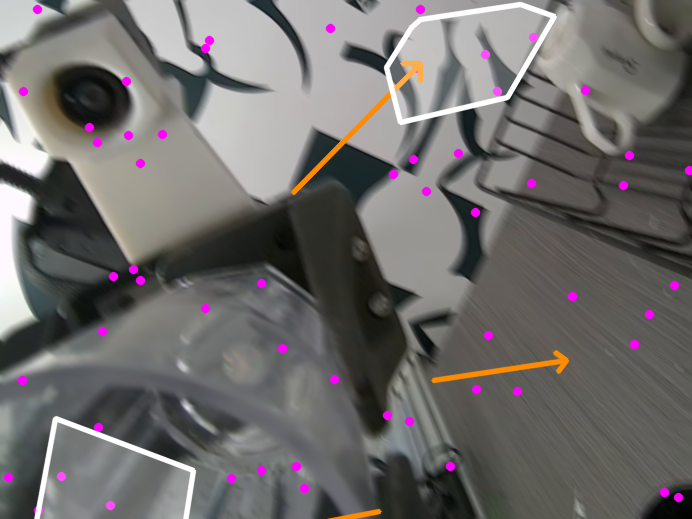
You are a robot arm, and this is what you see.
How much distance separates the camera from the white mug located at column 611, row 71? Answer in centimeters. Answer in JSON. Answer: {"result_cm": 39}
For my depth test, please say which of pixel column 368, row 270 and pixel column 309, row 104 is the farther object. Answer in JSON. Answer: {"result": "pixel column 309, row 104"}
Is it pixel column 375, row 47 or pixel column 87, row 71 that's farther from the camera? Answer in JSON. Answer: {"result": "pixel column 375, row 47"}
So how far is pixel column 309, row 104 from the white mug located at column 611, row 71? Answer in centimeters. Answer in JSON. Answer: {"result_cm": 38}
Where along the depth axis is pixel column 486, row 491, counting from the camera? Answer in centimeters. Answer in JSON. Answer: {"result_cm": 54}
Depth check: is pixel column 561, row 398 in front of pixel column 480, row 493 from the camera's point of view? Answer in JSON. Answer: {"result": true}
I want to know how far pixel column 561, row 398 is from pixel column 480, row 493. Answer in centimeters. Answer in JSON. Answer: {"result_cm": 15}
